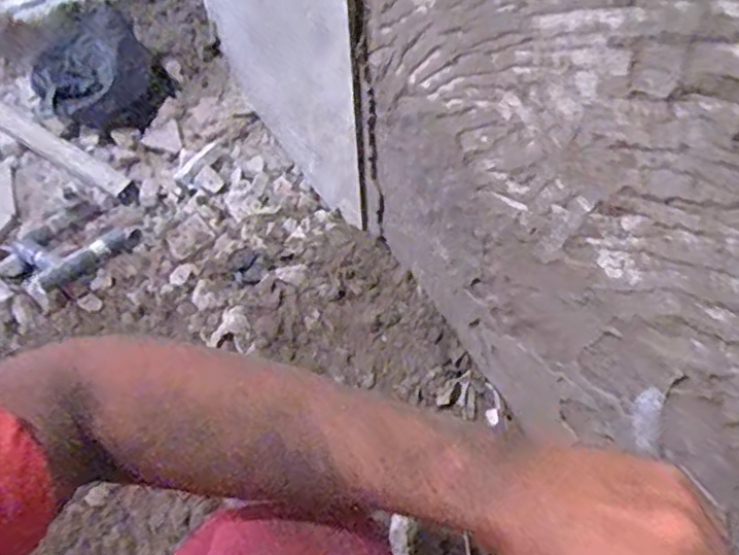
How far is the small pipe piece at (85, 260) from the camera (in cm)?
94.3
